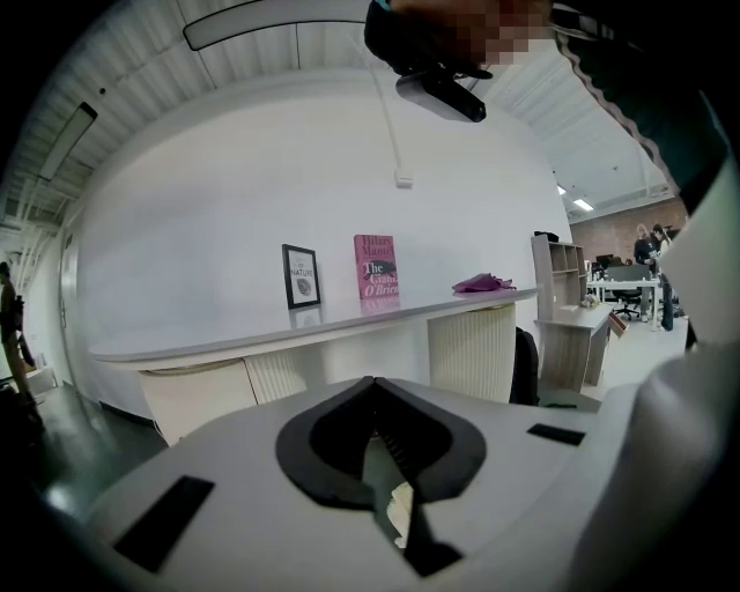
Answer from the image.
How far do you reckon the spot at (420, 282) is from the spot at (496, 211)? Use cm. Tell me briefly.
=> approx 72.8 cm
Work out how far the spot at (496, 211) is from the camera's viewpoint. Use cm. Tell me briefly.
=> Maybe 89.5 cm.
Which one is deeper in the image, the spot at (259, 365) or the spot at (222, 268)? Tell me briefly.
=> The spot at (222, 268) is further.
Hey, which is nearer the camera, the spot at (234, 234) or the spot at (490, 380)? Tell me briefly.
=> The spot at (490, 380), I think.
